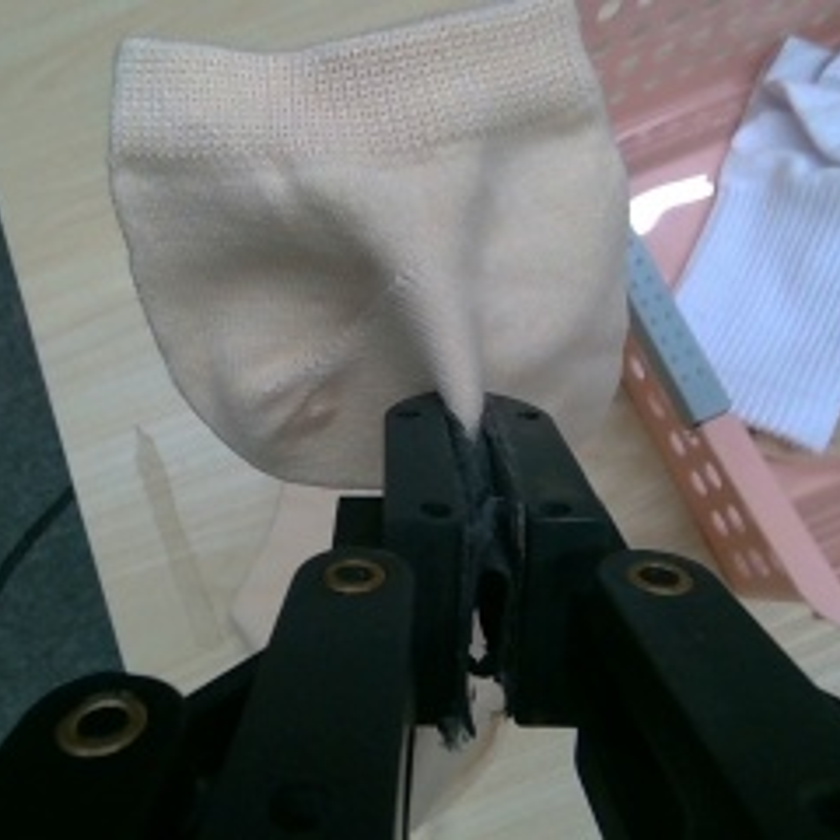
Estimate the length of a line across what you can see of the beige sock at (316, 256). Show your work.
True size: about 8.6 cm
Edges: (134, 276), (628, 224)
Size in pixels = sqrt((628 - 134)^2 + (276 - 224)^2) = 497 px
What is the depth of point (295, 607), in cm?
6.8
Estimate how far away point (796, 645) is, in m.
0.27
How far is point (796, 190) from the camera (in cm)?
28.0
